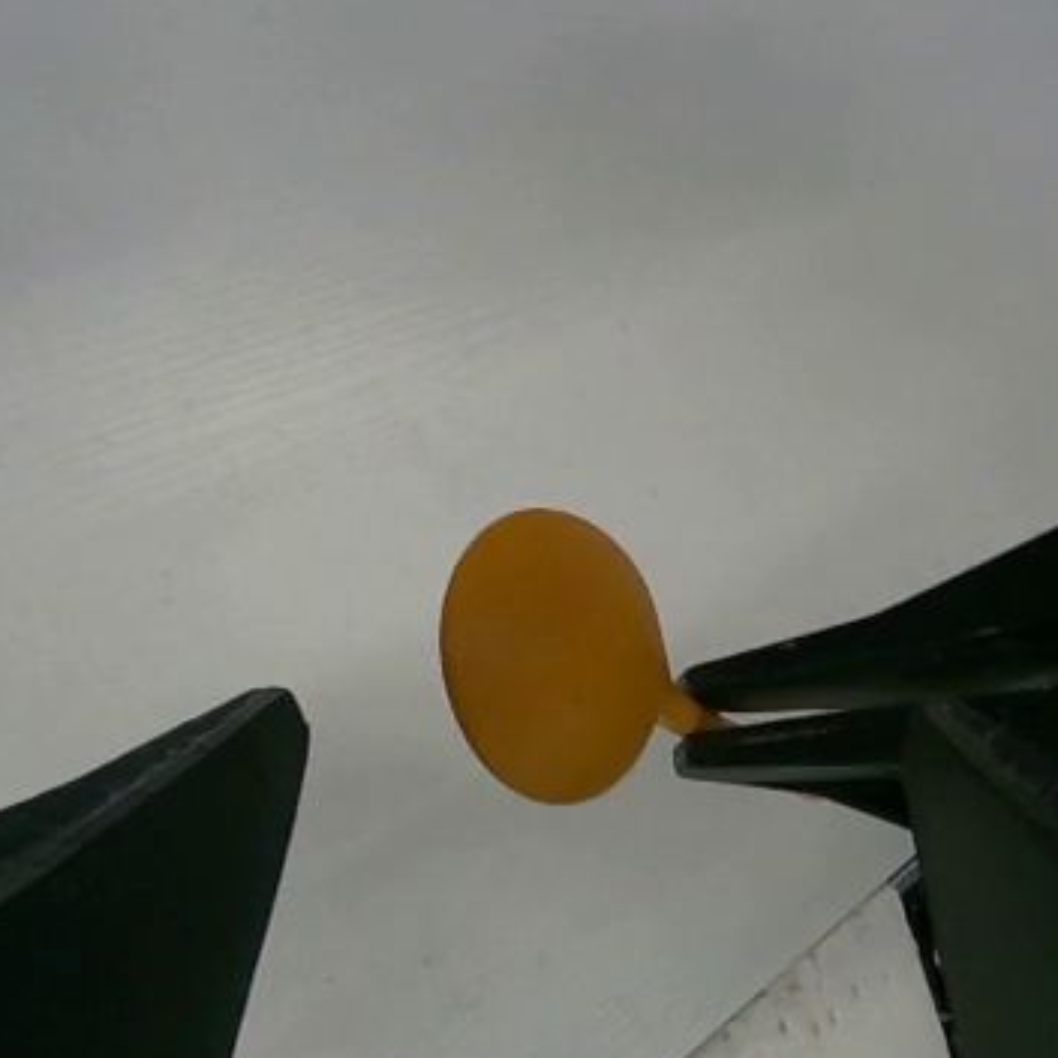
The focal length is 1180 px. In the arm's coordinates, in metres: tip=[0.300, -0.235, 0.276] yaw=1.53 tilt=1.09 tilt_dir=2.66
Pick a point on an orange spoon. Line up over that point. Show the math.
Orange spoon: pixel (560, 686)
Spot straight below the gripper: (495, 708)
Error right in the picture ≈ 0.009 m
Error up in the picture ≈ 0.002 m
Picture right, in the arm's axes = (cos(yaw), sin(yaw)) = (cos(1.53), sin(1.53)) = (0.041, 0.999)
Picture up, in the arm's axes = (-sin(yaw), cos(yaw)) = (-0.999, 0.041)
Move = error right × picture right + error up × picture up = 0.009 × (0.041, 0.999) + 0.002 × (-0.999, 0.041) = (-0.002, 0.009) m
Goal = tip + move = (0.300, -0.235) + (-0.002, 0.009) = (0.298, -0.226) m
Distance to move = √((-0.002)² + 0.009²) = 0.009 m
Lined up before moving (within 0.02 m)? 0.009 < 0.02, so yes
